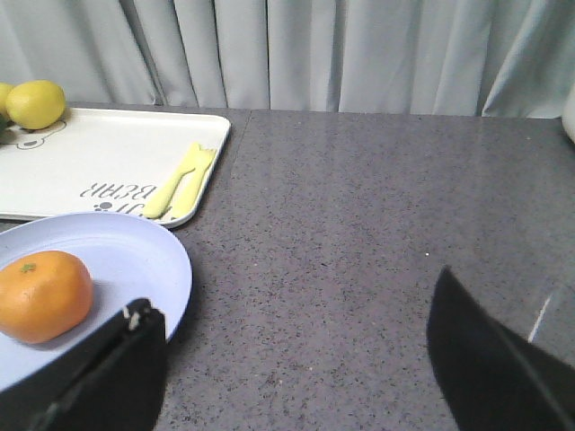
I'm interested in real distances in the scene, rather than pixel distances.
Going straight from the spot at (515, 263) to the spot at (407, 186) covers 6.1 in.
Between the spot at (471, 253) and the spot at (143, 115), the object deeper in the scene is the spot at (143, 115).
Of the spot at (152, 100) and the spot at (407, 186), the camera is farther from the spot at (152, 100).
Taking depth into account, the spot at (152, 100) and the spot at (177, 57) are 3.5 in apart.
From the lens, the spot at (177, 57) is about 27.2 in away.
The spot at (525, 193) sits 21.1 in from the camera.
